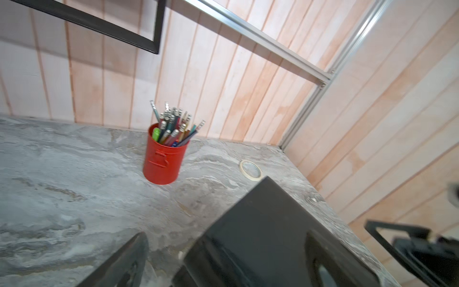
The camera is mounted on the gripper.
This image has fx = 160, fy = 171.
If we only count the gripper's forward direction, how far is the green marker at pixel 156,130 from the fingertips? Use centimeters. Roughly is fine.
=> Approximately 24 cm.
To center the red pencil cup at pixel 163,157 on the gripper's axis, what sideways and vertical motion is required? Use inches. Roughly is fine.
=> You'd move 5 in to the left and 4 in down.
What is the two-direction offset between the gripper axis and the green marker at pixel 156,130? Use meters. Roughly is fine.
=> In the tool frame, pointing the fingers straight at the green marker at pixel 156,130 calls for a shift of 0.14 m to the left and 0.03 m down.
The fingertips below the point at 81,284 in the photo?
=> No.
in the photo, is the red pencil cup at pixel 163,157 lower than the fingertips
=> No.
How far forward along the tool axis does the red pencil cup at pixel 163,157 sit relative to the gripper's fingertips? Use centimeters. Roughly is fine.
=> Roughly 24 cm.
